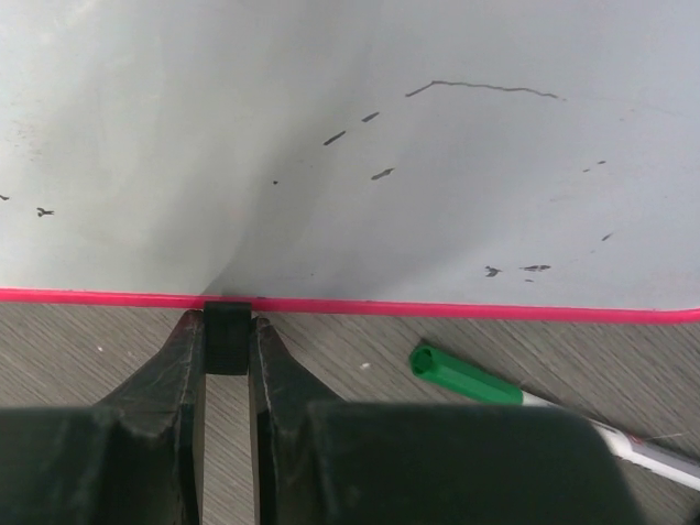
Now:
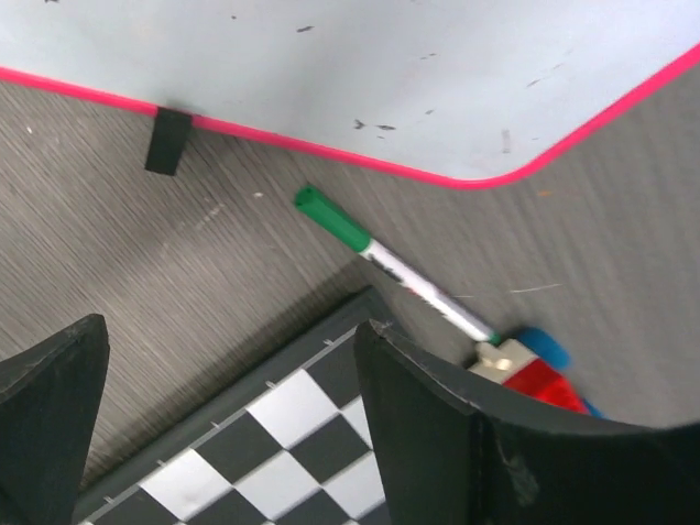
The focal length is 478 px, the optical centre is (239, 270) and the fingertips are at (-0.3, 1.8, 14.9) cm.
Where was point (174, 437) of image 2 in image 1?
out of view
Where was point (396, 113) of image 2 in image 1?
[549, 249]
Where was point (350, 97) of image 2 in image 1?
[471, 243]
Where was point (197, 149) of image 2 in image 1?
[282, 329]
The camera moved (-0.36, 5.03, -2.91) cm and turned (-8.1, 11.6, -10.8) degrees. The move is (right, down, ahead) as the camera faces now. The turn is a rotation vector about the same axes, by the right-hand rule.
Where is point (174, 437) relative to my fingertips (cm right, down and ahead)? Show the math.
Same point in image 1: out of view, so can't triangulate
Depth ≈ 24.3 cm
Right of the camera = (x − centre x) × depth ÷ focal length = (174 − 239) × 24.3 ÷ 478 = -3.3 cm
Down from the camera = (y − centre y) × depth ÷ focal length = (437 − 270) × 24.3 ÷ 478 = 8.5 cm
Offset = (right, down, depth) − fingertips = (-3.3, 8.5, 24.3) − (-0.3, 1.8, 14.9) = (-3.0, 6.7, 9.4) cm
Is that point where the fingertips would close? no
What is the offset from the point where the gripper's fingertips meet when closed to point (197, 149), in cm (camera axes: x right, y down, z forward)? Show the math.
Same point in image 1: (282, 329)
Lens distortion: small
Corrected for the turn = (282, 329) rotated by (8.1, -11.6, 10.8) degrees = (180, 259)
Shift in y = 259 − 149 = 110 px
Pixels from centre = 259 − 270 = -11 px
Depth = (focal length × move down − pixels from centre × move ahead) ÷ shift = (478 × 5.03 − (-11) × (-2.91)) ÷ 110 = (2404.34 − 32.01) ÷ 110 = 2372.33 ÷ 110 = 21.6 cm
Right of the camera = (x − centre x) × depth ÷ focal length = (197 − 239) × 21.6 ÷ 478 = -1.9 cm
Down from the camera = (y − centre y) × depth ÷ focal length = (149 − 270) × 21.6 ÷ 478 = -5.5 cm
Offset = (right, down, depth) − fingertips = (-1.9, -5.5, 21.6) − (-0.3, 1.8, 14.9) = (-1.6, -7.3, 6.7) cm
Is that point where the fingertips would close? no
